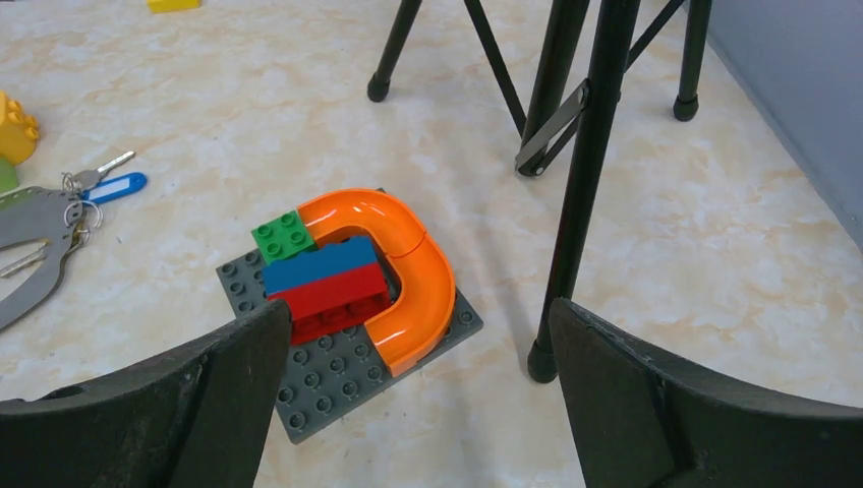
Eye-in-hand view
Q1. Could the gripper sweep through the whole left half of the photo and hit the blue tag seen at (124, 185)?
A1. Yes

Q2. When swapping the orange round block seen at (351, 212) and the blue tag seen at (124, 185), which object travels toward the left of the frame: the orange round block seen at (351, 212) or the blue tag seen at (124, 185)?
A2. The orange round block

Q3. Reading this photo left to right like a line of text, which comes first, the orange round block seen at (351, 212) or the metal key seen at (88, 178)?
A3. The metal key

